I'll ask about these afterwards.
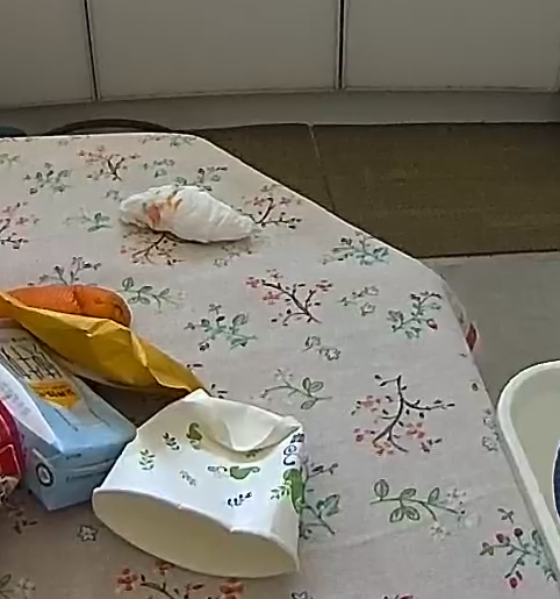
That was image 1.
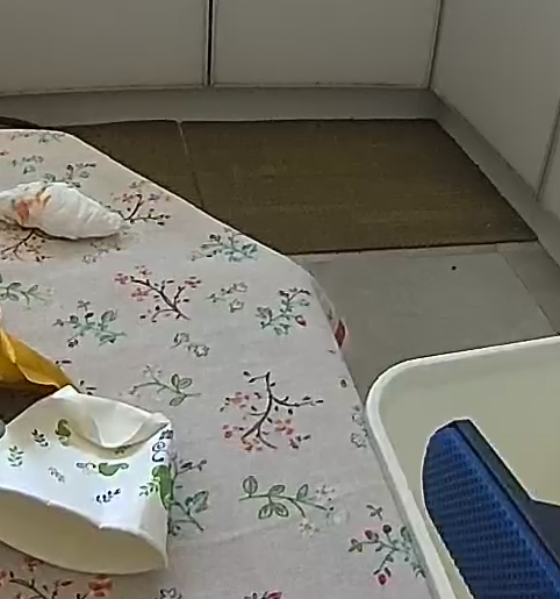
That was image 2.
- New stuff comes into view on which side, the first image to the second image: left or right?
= right
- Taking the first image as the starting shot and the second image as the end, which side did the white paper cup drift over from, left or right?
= right
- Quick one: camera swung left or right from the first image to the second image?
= right
